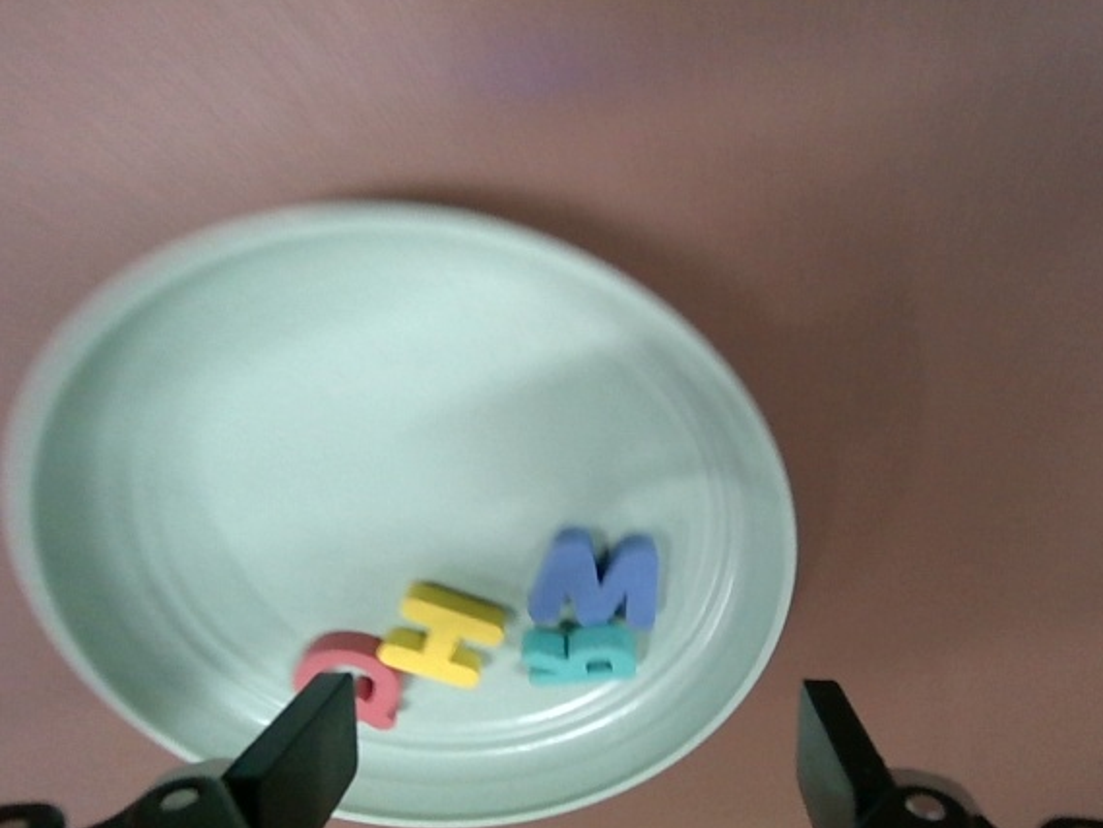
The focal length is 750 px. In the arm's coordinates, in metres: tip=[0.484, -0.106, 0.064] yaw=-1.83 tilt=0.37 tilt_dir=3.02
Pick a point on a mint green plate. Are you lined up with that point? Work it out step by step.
Mint green plate: pixel (324, 406)
Where the gripper would land: (578, 557)
Error right in the picture ≈ -0.065 m
Error up in the picture ≈ 0.049 m
Picture right, in the arm's axes = (cos(yaw), sin(yaw)) = (cos(-1.83), sin(-1.83)) = (-0.256, -0.967)
Picture up, in the arm's axes = (-sin(yaw), cos(yaw)) = (0.967, -0.256)
Move = error right * picture right + error up * picture up = -0.065 * (-0.256, -0.967) + 0.049 * (0.967, -0.256) = (0.064, 0.050) m
Goal = tip + move = (0.484, -0.106) + (0.064, 0.050) = (0.548, -0.056) m
Length of the move = sqrt(0.064^2 + 0.050^2) = 0.081 m
Lined up (within 0.02 m)? 0.081 >= 0.02, so no
